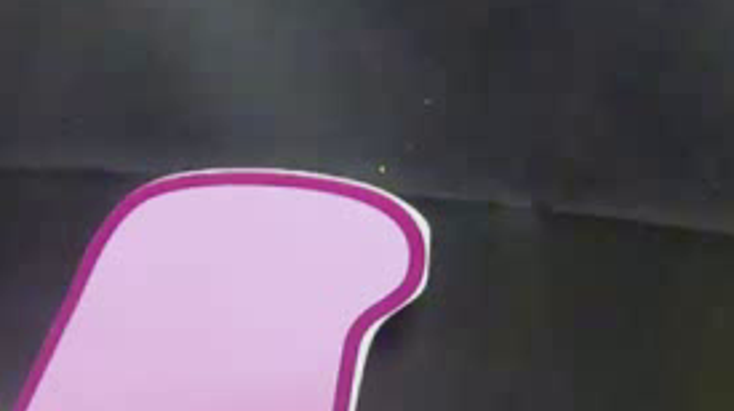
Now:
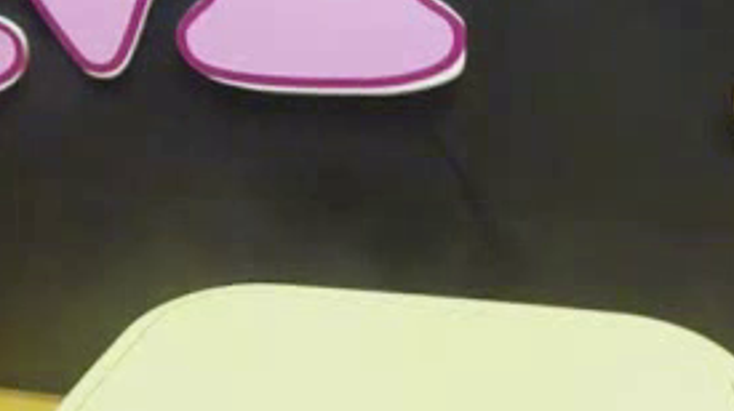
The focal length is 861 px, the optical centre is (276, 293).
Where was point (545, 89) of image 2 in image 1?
out of view
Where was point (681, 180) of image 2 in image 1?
out of view
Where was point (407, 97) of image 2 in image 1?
out of view
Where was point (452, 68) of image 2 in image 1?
out of view
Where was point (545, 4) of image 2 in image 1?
out of view
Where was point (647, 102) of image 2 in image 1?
out of view
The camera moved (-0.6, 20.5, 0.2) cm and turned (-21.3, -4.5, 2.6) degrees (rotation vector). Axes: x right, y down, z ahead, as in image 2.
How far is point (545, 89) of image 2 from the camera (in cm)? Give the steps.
Same point in image 1: out of view, so can't triangulate
Estimated depth ≈ 42.7 cm
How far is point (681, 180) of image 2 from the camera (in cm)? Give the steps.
Same point in image 1: out of view, so can't triangulate
Estimated depth ≈ 45.0 cm
